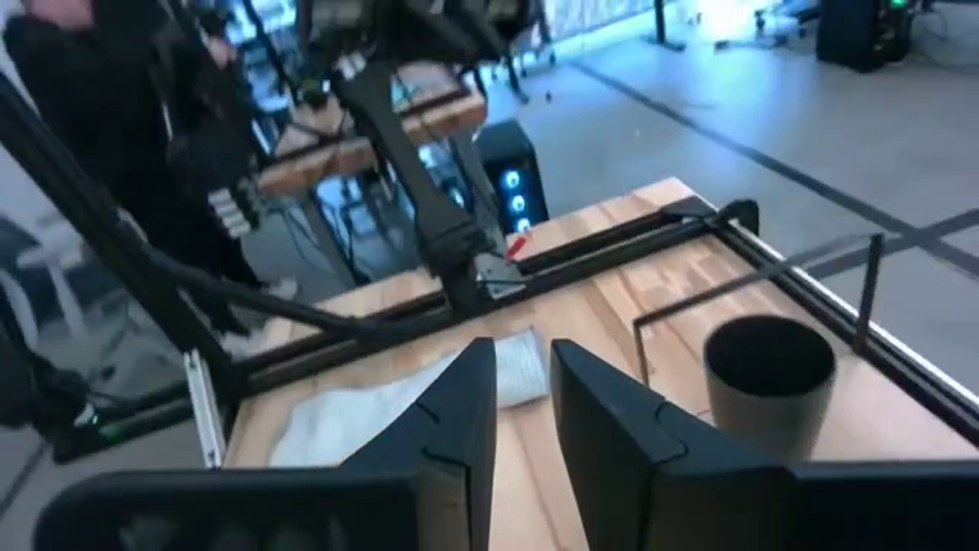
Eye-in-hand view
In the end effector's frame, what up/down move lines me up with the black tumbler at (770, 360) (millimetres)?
The gripper should go 126 mm down.

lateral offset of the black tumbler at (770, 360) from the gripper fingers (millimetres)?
It comes to 192 mm to the right.

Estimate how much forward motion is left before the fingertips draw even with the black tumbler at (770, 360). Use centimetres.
Around 21.6 cm to go.

